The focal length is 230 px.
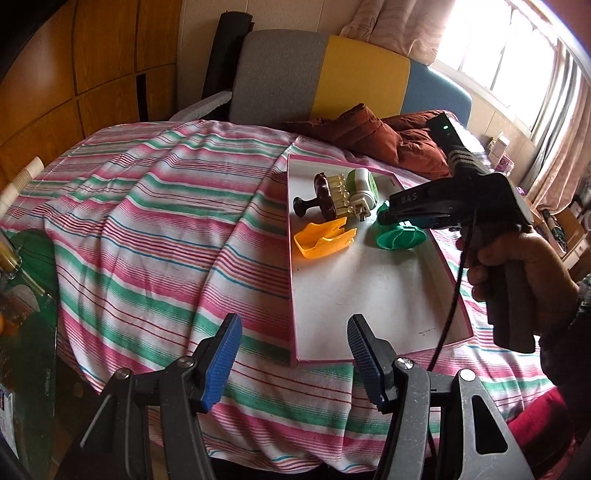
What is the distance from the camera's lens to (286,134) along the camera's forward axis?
443 millimetres

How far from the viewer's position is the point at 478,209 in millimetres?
124

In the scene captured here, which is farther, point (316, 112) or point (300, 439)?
point (316, 112)

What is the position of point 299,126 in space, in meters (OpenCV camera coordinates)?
(0.013, -0.302, 0.460)

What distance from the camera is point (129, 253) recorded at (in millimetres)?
210

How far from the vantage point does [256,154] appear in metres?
0.370

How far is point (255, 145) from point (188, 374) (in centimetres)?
41.0

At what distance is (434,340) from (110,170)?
0.567m

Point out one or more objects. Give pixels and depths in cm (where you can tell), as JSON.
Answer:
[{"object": "chair", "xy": [318, 74], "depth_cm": 71.4}, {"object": "green spool", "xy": [401, 238], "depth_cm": 25.1}, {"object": "brown studded brush", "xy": [325, 196], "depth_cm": 23.3}, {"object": "pink-rimmed white tray", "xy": [373, 303], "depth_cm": 21.4}, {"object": "glass table", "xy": [26, 295]}]

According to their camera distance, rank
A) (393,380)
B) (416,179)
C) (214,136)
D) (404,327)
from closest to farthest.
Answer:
(393,380) < (404,327) < (214,136) < (416,179)

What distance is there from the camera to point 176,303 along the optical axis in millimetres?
186

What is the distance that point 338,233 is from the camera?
0.245 m

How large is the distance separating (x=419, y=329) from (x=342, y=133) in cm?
39.7

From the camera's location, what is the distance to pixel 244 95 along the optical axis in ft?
2.651

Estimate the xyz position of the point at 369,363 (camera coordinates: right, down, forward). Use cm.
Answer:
(3.2, 4.4, 8.4)

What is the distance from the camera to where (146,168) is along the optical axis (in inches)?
12.63

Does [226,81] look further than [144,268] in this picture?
Yes

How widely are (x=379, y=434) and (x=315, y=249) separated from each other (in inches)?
7.25
